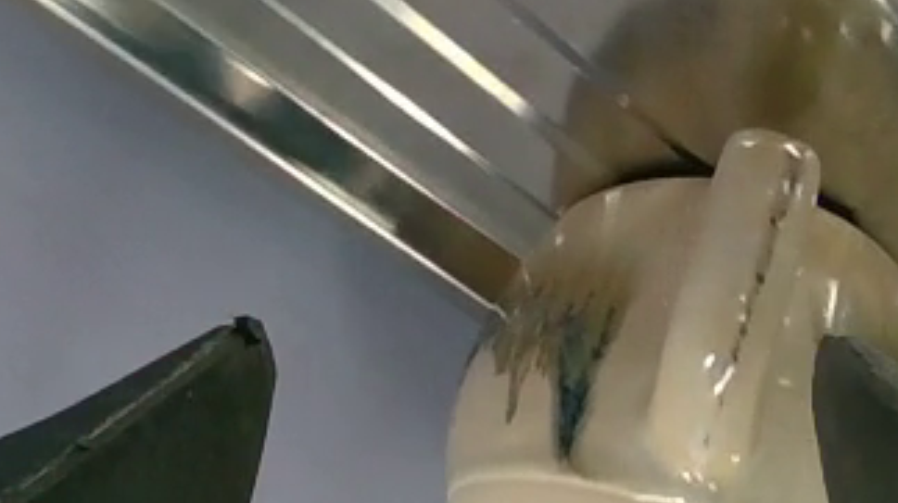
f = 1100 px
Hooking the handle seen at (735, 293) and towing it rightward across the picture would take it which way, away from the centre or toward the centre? Away from the centre
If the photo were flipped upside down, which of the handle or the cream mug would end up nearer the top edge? The cream mug
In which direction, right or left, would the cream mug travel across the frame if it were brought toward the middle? Left
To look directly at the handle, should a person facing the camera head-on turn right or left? Left
